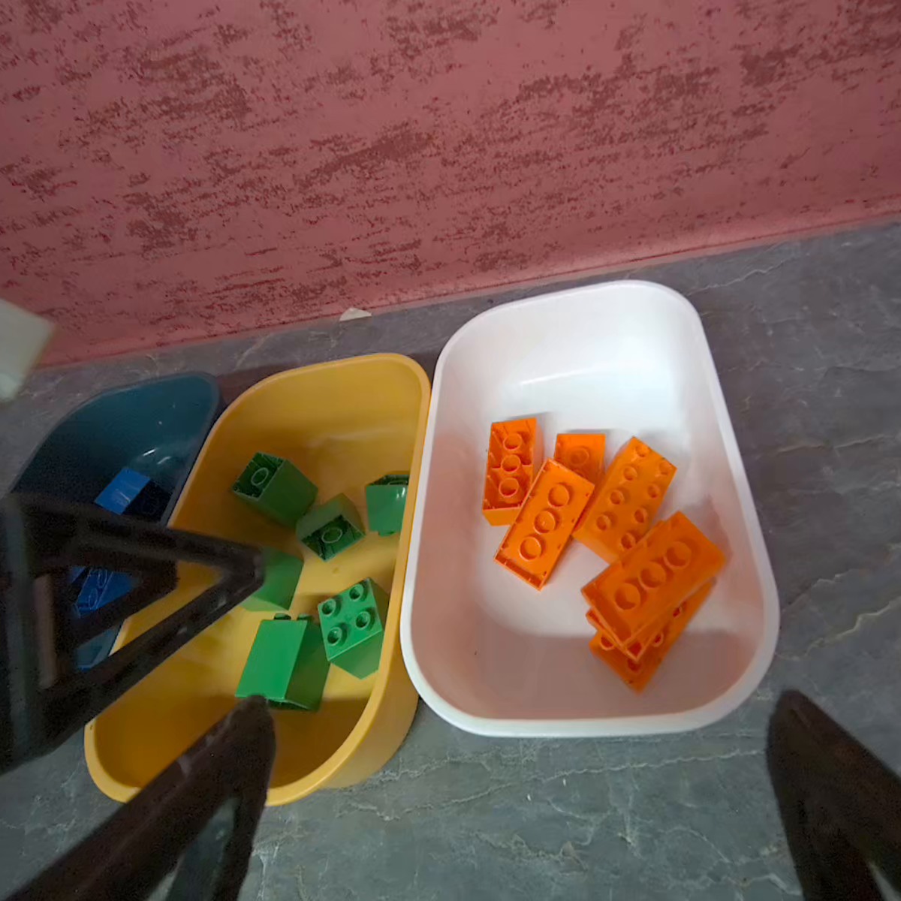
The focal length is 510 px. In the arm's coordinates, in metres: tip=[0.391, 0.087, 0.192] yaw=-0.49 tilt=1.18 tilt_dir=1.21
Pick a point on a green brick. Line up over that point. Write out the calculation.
Green brick: pixel (350, 611)
Going straight down, the gripper lands at: (623, 817)
Gap right in the image ≈ -0.128 m
Gap up in the image ≈ 0.086 m
Image right, in the arm's axes = (cos(yaw), sin(yaw)) = (cos(-0.49), sin(-0.49)) = (0.882, -0.471)
Image up, in the arm's axes = (-sin(yaw), cos(yaw)) = (0.471, 0.882)
Move = gap right × image right + gap up × image up = -0.128 × (0.882, -0.471) + 0.086 × (0.471, 0.882) = (-0.072, 0.136) m
Goal = tip + move = (0.391, 0.087) + (-0.072, 0.136) = (0.319, 0.223) m
Distance to move = √((-0.072)² + 0.136²) = 0.154 m
Lined up to begin with (within 0.02 m)? 0.154 ≥ 0.02, so no
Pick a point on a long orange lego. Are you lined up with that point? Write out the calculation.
Long orange lego: pixel (534, 542)
Going straight down, the gripper lands at: (623, 817)
Gap right in the image ≈ -0.029 m
Gap up in the image ≈ 0.120 m
Image right, in the arm's axes = (cos(yaw), sin(yaw)) = (cos(-0.49), sin(-0.49)) = (0.882, -0.471)
Image up, in the arm's axes = (-sin(yaw), cos(yaw)) = (0.471, 0.882)
Move = gap right × image right + gap up × image up = -0.029 × (0.882, -0.471) + 0.120 × (0.471, 0.882) = (0.031, 0.119) m
Goal = tip + move = (0.391, 0.087) + (0.031, 0.119) = (0.422, 0.206) m
Distance to move = √(0.031² + 0.119²) = 0.123 m
Lined up (within 0.02 m)? 0.123 ≥ 0.02, so no
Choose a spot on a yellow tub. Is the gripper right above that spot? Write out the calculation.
Yellow tub: pixel (339, 417)
Going straight down, the gripper lands at: (623, 817)
Gap right in the image ≈ -0.177 m
Gap up in the image ≈ 0.239 m
Image right, in the arm's axes = (cos(yaw), sin(yaw)) = (cos(-0.49), sin(-0.49)) = (0.882, -0.471)
Image up, in the arm's axes = (-sin(yaw), cos(yaw)) = (0.471, 0.882)
Move = gap right × image right + gap up × image up = -0.177 × (0.882, -0.471) + 0.239 × (0.471, 0.882) = (-0.044, 0.294) m
Goal = tip + move = (0.391, 0.087) + (-0.044, 0.294) = (0.347, 0.381) m
Distance to move = √((-0.044)² + 0.294²) = 0.297 m
Lined up (within 0.02 m)? 0.297 ≥ 0.02, so no
